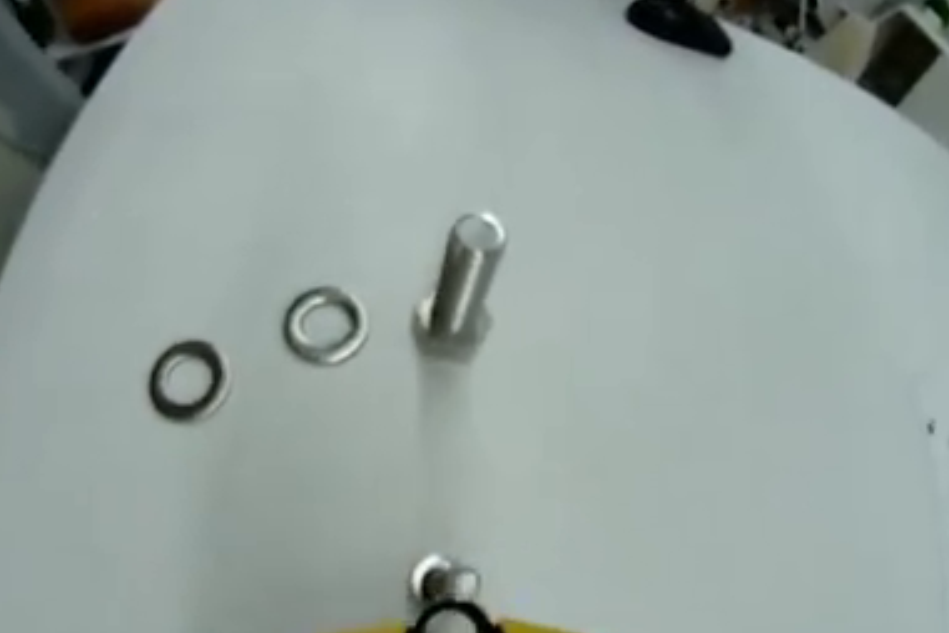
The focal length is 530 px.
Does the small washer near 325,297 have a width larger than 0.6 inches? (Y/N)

Y

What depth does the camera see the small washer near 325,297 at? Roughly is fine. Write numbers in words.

Nine inches

